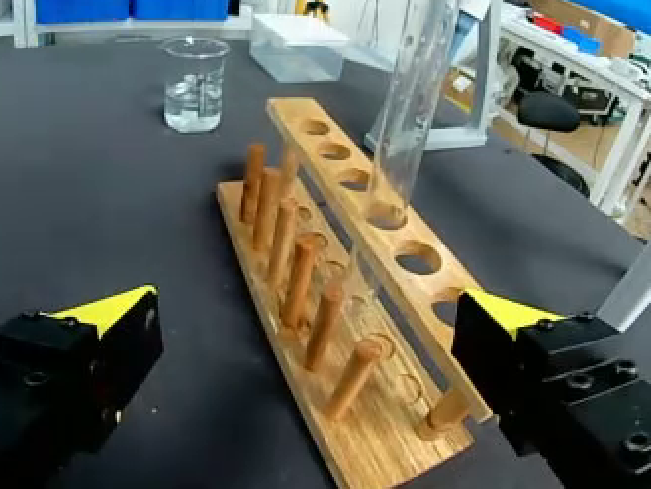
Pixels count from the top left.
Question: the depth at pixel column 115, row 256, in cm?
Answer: 25.6

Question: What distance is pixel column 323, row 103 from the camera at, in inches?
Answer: 19.3

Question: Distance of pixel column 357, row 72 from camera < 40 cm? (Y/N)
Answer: N

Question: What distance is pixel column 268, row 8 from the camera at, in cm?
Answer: 181.8

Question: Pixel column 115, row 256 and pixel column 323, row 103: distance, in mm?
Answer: 328

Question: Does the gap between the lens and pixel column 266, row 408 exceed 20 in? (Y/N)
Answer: N

